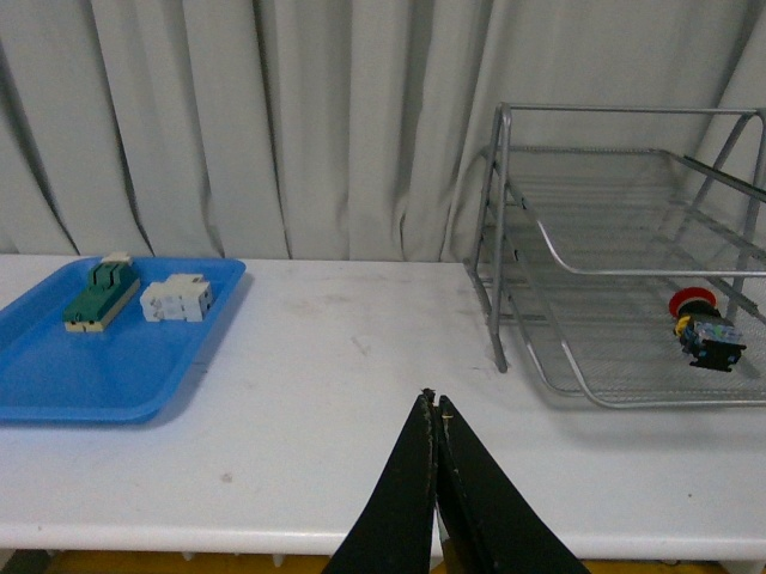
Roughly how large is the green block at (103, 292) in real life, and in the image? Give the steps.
Physical span ≈ 11.8 cm
Edges: (71, 332), (130, 261)
Span in pixels = sqrt((130 - 71)^2 + (332 - 261)^2) = 92 px
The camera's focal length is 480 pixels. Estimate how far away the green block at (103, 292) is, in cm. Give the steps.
Depth = focal length * physical span / span in pixels = 480 * 11.8 / 92 = 61.6 cm
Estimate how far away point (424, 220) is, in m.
0.70
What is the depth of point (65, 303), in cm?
62.9
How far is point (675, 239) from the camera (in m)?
0.69
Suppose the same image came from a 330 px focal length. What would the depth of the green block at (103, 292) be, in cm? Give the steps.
Depth = focal length * physical span / span in pixels = 330 * 11.8 / 92 = 42.3 cm
